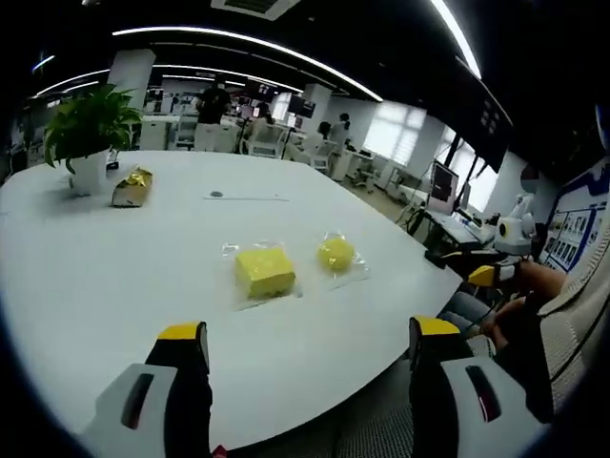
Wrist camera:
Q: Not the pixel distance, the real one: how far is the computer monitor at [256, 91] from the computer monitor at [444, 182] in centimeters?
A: 333.3
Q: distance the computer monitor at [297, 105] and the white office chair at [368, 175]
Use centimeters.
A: 230.0
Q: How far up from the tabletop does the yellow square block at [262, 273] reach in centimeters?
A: 4.1
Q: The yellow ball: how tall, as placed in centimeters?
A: 4.0
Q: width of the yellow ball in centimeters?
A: 7.6
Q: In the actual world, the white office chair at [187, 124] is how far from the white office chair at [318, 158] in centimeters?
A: 222.4
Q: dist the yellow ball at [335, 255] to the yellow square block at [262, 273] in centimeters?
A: 17.7
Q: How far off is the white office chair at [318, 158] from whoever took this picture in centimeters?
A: 320.2
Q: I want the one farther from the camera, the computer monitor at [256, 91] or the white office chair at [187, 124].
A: computer monitor
